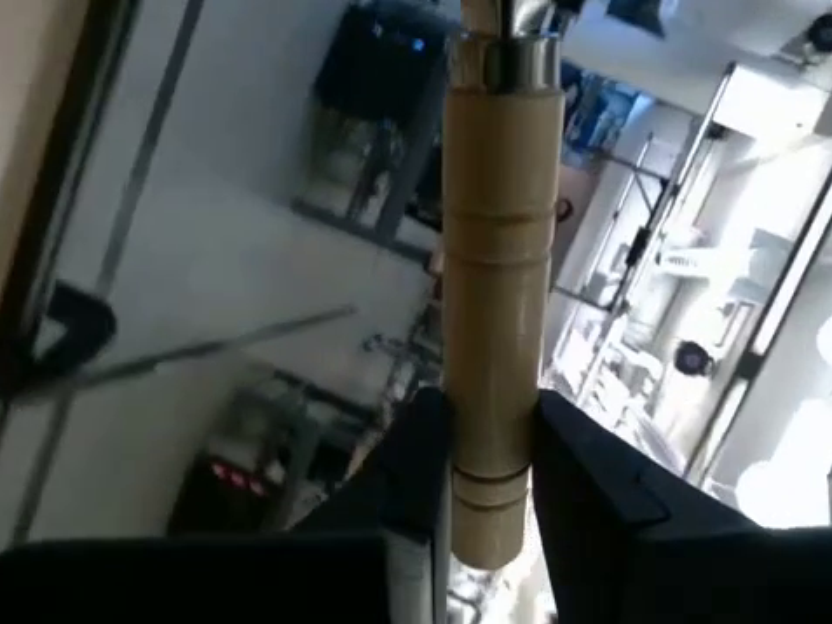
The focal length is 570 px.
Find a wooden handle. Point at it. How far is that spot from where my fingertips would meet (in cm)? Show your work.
Where the fingertips would meet: at (499, 409), depth ≈ 10.9 cm
Wooden handle: at (496, 262), depth ≈ 8.4 cm
Forward = object depth - fingertip depth = 8.4 - 10.9 = -2.5 cm
Right of the fingertips ≈ -0.3 cm
Down from the fingertips ≈ -2.6 cm
Distance = √(forward² + right² + down²) = √((-2.5)² + (-0.3)² + (-2.6)²) = 3.6 cm
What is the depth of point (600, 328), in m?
3.881
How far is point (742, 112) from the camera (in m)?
3.381
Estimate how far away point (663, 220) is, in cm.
364.7
